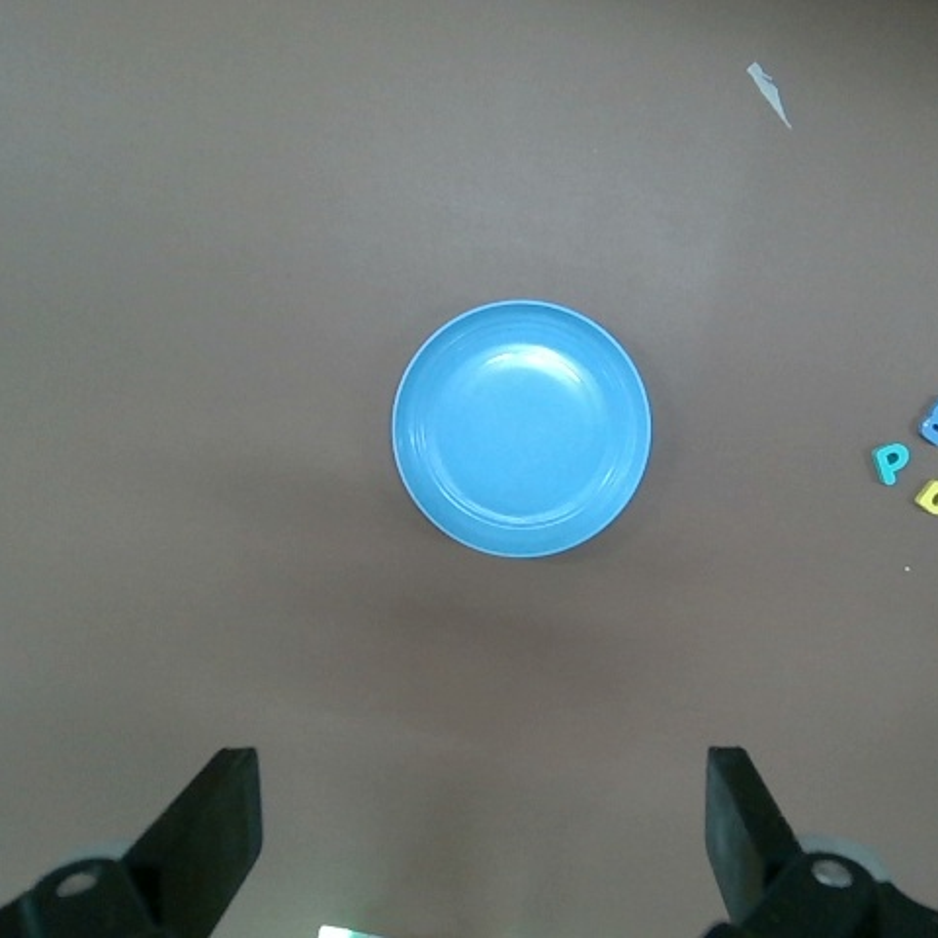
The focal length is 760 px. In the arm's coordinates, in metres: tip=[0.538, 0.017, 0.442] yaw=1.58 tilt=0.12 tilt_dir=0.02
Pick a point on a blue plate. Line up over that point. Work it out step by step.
Blue plate: pixel (520, 411)
Going straight down, the gripper lands at: (519, 443)
Error right in the image ≈ 0.001 m
Error up in the image ≈ 0.025 m
Image right, in the arm's axes = (cos(yaw), sin(yaw)) = (cos(1.58), sin(1.58)) = (-0.009, 1.000)
Image up, in the arm's axes = (-sin(yaw), cos(yaw)) = (-1.000, -0.009)
Move = error right * image right + error up * image up = 0.001 * (-0.009, 1.000) + 0.025 * (-1.000, -0.009) = (-0.025, 0.001) m
Target = tip + move = (0.538, 0.017) + (-0.025, 0.001) = (0.513, 0.018) m
Length of the move = sqrt((-0.025)^2 + 0.001^2) = 0.025 m
Lined up before the move (within 0.02 m)? 0.025 >= 0.02, so no
